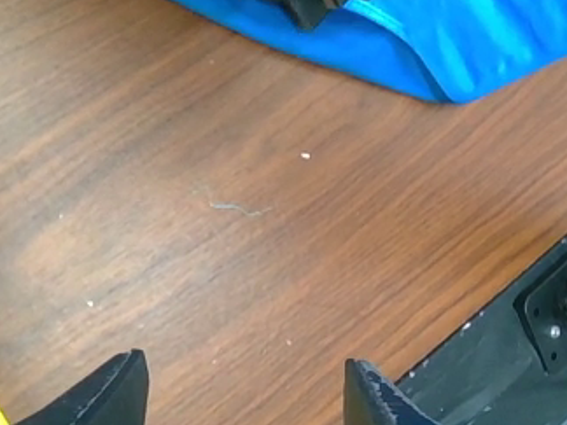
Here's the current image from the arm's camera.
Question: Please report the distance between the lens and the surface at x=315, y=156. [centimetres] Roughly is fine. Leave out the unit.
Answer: 41

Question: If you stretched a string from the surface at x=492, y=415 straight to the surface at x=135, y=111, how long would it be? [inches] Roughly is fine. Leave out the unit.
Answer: 13

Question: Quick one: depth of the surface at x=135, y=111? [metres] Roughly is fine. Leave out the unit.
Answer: 0.36

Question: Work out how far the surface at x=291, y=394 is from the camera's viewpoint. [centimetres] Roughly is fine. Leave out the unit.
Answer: 41

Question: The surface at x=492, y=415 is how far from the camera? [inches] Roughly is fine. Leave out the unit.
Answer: 19

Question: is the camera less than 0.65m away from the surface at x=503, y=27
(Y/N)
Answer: Y

